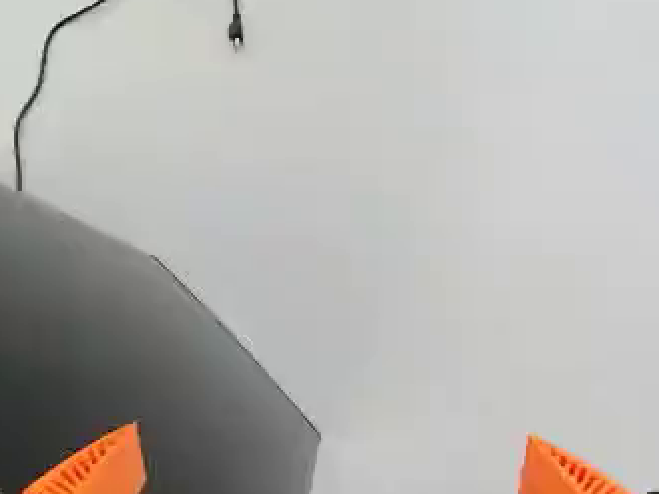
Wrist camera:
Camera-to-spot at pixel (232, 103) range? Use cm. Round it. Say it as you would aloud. One hundred two centimetres
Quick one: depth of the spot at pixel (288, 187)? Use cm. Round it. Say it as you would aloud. Ninety-eight centimetres
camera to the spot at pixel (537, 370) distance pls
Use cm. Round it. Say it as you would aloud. Ninety centimetres
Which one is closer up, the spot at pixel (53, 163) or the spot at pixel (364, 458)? The spot at pixel (364, 458)
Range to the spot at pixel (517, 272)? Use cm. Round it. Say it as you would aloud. Ninety-four centimetres
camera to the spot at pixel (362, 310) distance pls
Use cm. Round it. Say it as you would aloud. Ninety-three centimetres
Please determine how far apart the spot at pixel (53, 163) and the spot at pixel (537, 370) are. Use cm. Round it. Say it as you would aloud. One hundred two centimetres
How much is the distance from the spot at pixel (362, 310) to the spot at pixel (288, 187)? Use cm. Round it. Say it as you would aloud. Twenty-eight centimetres
